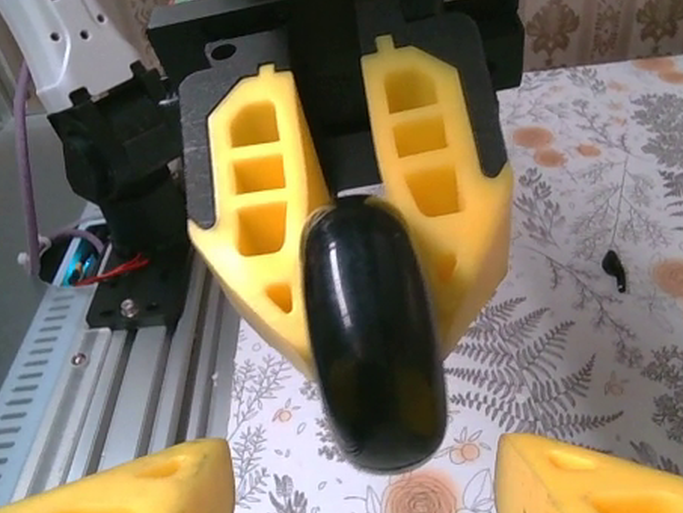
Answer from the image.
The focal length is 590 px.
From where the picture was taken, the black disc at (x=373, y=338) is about 89 millimeters away.
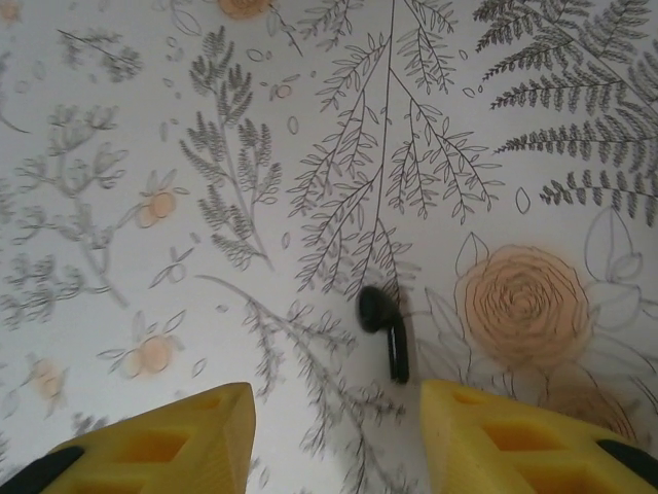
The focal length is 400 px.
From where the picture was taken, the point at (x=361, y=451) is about 128 millimeters away.
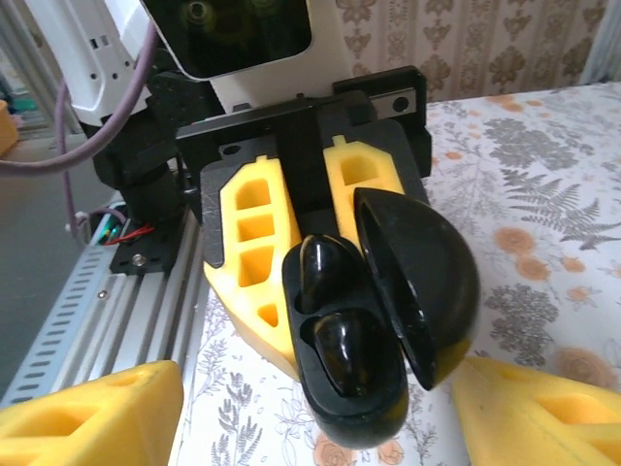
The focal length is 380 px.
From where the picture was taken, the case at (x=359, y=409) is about 66 millimeters away.
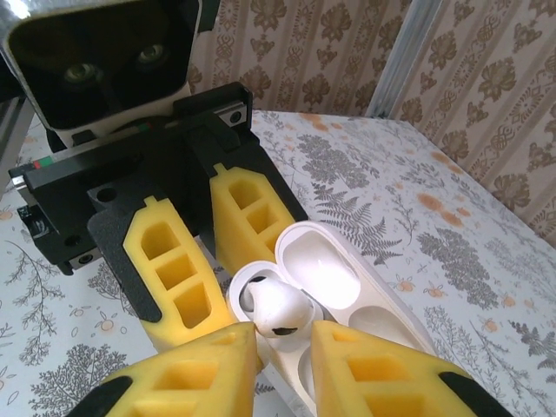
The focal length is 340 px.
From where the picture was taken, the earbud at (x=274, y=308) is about 91 millimeters away.
